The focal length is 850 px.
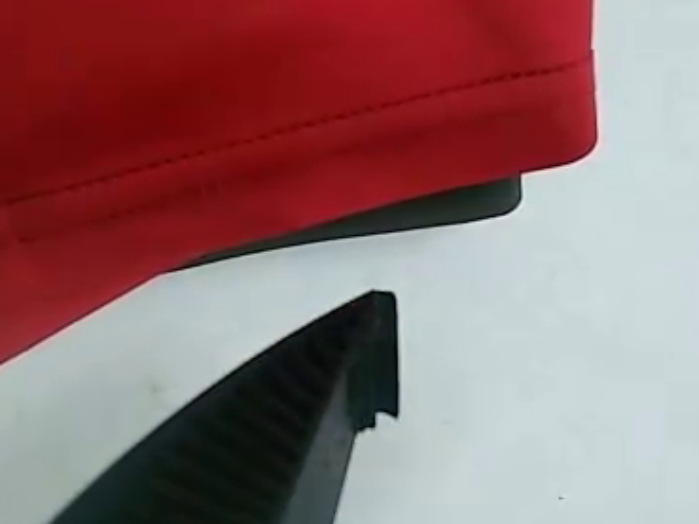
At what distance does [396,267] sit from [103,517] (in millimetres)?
109

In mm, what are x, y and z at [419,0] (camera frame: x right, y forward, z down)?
(11, 133, -42)

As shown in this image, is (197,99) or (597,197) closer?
(197,99)

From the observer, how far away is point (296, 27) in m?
0.134

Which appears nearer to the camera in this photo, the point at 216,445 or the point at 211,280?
the point at 216,445

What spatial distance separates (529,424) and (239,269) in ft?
0.255

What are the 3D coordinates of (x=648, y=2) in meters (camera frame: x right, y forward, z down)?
(0.065, 0.177, -0.056)

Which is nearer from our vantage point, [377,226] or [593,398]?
[377,226]

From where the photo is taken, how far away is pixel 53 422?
7.54 inches

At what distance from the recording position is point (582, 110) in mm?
137

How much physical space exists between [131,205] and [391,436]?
0.296ft

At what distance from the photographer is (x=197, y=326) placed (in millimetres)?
189

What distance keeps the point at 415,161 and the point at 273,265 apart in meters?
0.056

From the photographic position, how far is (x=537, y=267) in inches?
7.57

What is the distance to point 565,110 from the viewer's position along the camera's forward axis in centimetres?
13.6

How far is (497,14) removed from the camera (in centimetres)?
13.2

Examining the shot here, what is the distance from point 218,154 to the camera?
13.8cm

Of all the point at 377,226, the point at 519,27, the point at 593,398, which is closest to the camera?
the point at 519,27

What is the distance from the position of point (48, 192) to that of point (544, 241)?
4.12 inches

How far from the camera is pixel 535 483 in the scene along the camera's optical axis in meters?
0.208

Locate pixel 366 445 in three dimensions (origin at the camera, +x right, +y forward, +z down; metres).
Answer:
(0.004, 0.201, 0.042)

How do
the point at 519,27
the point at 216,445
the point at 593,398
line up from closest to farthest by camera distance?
the point at 216,445, the point at 519,27, the point at 593,398

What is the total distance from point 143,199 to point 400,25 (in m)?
0.049
